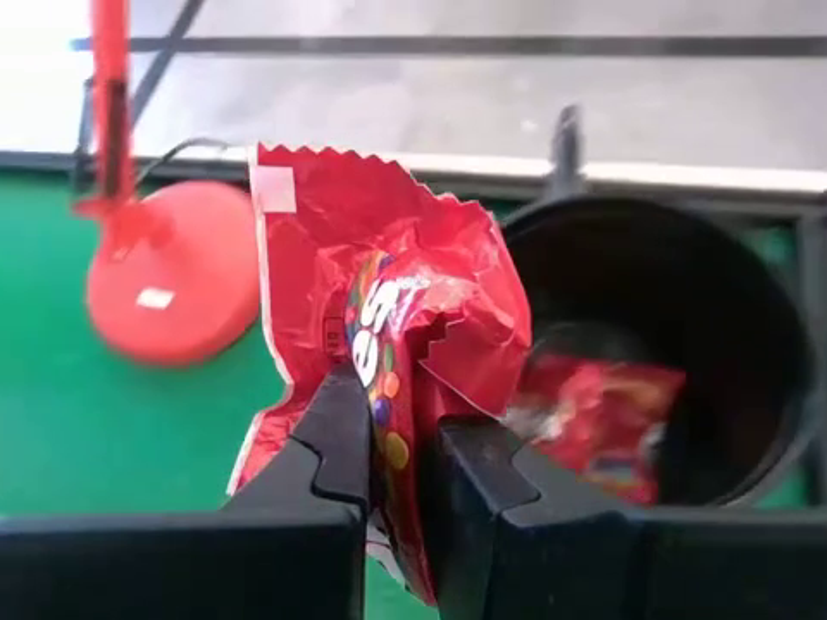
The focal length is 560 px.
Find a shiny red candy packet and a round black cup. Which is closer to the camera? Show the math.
Shiny red candy packet: at (395, 298), depth ~ 9.6 cm
Round black cup: at (636, 272), depth ~ 29.3 cm
Comparison: 9.6 < 29.3
Closer to the camera: shiny red candy packet
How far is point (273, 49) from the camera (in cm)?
182.0
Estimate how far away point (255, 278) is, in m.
0.39
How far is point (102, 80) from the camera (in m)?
0.34
